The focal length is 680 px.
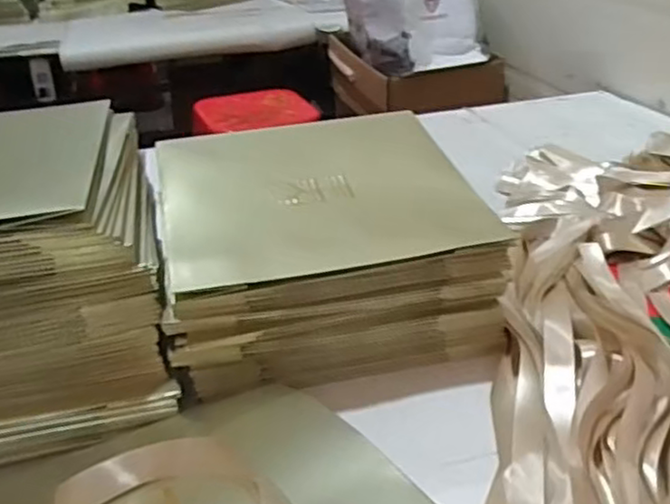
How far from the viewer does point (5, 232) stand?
1.675ft

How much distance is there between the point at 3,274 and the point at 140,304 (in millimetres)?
109

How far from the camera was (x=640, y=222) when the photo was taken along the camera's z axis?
0.811 meters

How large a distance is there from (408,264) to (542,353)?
0.150 metres

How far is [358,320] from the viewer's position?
24.18 inches

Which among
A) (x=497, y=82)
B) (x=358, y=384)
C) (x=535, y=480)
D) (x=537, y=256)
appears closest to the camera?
(x=535, y=480)

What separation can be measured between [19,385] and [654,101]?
117.5cm

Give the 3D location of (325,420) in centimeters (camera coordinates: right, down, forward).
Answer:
(-0.6, 11.4, 46.0)

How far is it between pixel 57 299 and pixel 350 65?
141.5 centimetres

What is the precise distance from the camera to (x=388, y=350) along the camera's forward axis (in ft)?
2.087

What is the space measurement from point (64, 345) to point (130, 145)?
233 mm

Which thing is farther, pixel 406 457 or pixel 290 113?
pixel 290 113

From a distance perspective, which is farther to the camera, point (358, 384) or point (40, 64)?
point (40, 64)

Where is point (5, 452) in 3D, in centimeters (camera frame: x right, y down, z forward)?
(-27.6, 16.8, 56.8)

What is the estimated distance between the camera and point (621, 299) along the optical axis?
74.2 centimetres

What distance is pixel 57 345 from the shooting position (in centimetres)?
58.6

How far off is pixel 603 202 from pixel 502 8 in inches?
44.82

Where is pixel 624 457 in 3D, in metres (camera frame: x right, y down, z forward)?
(0.226, 0.160, 0.528)

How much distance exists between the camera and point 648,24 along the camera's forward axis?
1.306m

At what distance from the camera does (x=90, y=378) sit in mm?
608

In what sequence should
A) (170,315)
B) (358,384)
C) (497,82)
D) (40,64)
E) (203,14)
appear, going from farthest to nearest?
(203,14) > (40,64) > (497,82) > (358,384) > (170,315)

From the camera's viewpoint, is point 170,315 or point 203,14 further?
point 203,14

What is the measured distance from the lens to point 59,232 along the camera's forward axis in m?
0.523
